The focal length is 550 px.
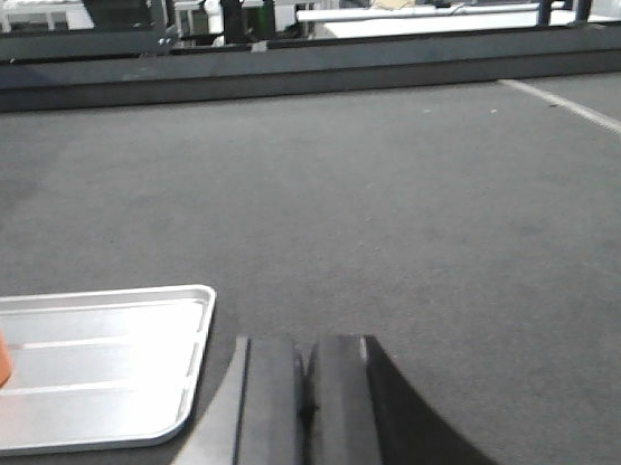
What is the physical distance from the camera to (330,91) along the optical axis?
3.194ft

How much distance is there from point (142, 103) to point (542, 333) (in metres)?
0.802

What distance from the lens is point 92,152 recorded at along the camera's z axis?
72.6cm

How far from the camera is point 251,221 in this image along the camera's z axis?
515mm

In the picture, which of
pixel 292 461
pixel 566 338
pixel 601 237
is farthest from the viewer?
pixel 601 237

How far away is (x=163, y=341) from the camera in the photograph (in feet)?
1.164

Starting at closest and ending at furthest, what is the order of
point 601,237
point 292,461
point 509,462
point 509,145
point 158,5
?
point 292,461 → point 509,462 → point 601,237 → point 509,145 → point 158,5

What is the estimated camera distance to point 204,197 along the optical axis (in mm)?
572

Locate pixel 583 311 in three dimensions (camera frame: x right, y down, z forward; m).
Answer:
(0.178, 0.052, 0.366)

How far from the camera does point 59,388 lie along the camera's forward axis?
0.318m

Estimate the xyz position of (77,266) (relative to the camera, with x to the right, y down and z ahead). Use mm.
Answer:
(-191, 28, 449)

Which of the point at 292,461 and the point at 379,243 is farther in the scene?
the point at 379,243

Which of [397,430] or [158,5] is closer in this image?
[397,430]

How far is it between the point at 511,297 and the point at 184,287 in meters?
0.231

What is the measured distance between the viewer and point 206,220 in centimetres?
52.2

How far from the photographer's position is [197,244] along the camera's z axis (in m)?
0.478

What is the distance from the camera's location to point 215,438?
81 mm

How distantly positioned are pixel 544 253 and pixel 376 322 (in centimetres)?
16.3

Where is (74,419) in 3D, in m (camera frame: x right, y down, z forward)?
(-0.127, 0.101, 0.295)

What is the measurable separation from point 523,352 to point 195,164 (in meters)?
0.454

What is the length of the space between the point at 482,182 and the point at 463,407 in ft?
1.074

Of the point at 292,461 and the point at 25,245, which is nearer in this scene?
the point at 292,461

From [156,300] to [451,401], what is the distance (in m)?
0.216
